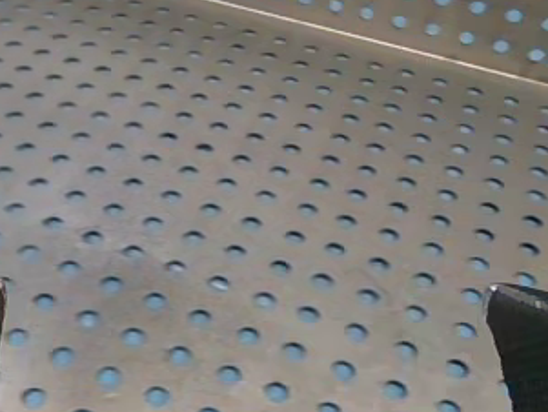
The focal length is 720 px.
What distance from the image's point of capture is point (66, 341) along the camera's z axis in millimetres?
198

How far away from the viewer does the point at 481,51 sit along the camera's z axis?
335 millimetres

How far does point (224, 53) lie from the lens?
0.32m

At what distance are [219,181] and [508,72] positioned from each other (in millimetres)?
152

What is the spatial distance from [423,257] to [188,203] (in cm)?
8.0

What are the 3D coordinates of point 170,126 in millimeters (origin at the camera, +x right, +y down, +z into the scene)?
(-40, -30, 275)

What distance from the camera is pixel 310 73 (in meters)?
0.32

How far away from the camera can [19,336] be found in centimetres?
19.7

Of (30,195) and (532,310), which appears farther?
(30,195)

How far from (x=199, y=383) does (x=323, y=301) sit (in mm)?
49

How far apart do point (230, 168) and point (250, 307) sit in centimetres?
6.3

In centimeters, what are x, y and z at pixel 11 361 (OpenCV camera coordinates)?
(-7.3, 4.4, 19.0)

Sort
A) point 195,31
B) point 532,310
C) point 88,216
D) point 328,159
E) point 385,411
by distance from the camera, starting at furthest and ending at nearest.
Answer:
point 195,31 → point 328,159 → point 88,216 → point 385,411 → point 532,310

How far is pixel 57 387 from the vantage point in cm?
18.7

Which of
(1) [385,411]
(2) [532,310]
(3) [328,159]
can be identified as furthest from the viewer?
(3) [328,159]

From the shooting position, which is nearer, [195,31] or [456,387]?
[456,387]

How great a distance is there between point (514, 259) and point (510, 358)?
0.16 meters

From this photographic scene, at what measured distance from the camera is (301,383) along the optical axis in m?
0.20

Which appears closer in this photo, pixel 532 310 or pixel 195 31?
pixel 532 310

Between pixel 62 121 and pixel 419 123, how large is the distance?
0.14 m

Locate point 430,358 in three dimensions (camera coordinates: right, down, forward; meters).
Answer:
(0.045, 0.045, 0.216)

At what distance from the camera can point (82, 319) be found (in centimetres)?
20.5

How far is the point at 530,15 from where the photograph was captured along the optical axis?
0.32 m
